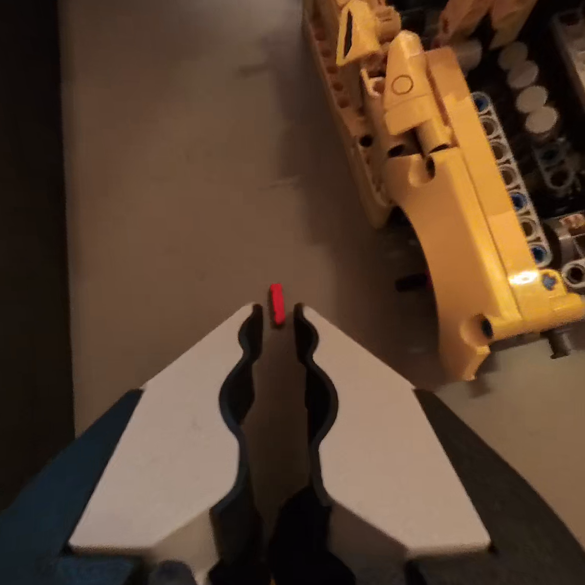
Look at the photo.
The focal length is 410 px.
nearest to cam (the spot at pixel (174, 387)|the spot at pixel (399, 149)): The spot at pixel (174, 387)
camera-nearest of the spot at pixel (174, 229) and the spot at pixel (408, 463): The spot at pixel (408, 463)
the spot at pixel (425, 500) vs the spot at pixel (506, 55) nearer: The spot at pixel (425, 500)
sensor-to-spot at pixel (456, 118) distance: 12.5 cm
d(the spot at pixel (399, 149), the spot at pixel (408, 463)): 10.0 cm
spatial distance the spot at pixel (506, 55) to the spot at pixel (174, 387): 14.1 cm
